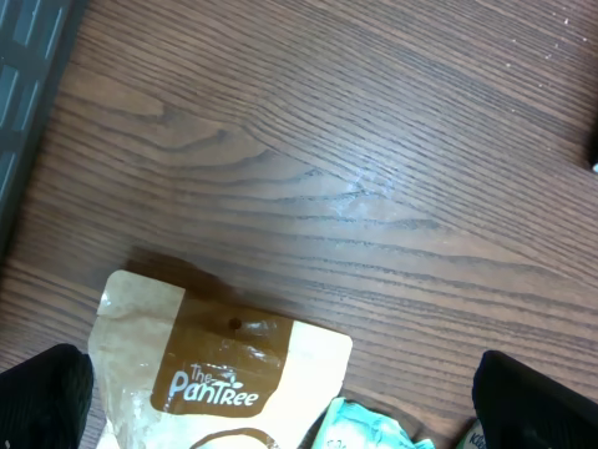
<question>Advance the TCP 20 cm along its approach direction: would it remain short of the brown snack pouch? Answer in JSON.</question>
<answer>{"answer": false}</answer>
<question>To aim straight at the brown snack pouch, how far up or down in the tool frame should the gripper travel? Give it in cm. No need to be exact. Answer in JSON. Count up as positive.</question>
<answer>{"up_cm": -10}</answer>
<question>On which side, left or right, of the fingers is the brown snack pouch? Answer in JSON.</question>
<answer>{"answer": "left"}</answer>
